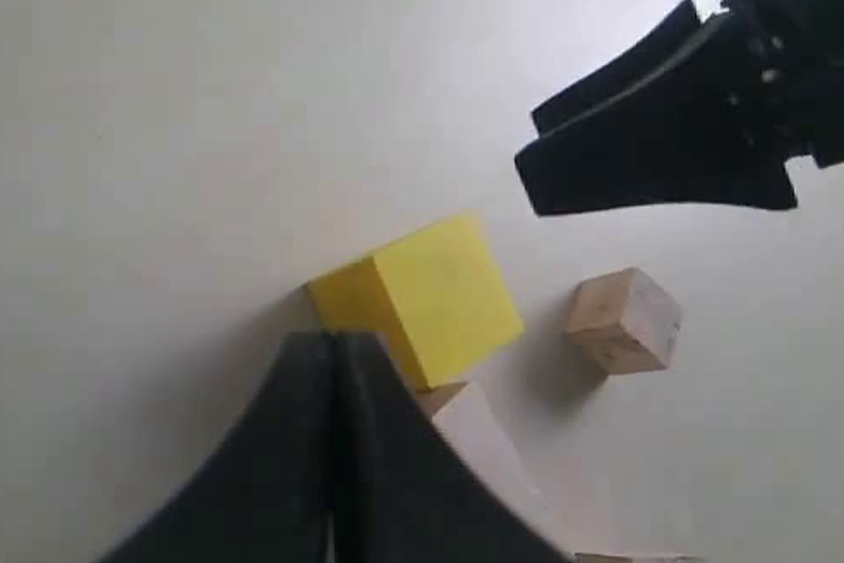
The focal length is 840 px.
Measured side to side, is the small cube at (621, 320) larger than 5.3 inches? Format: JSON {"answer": false}
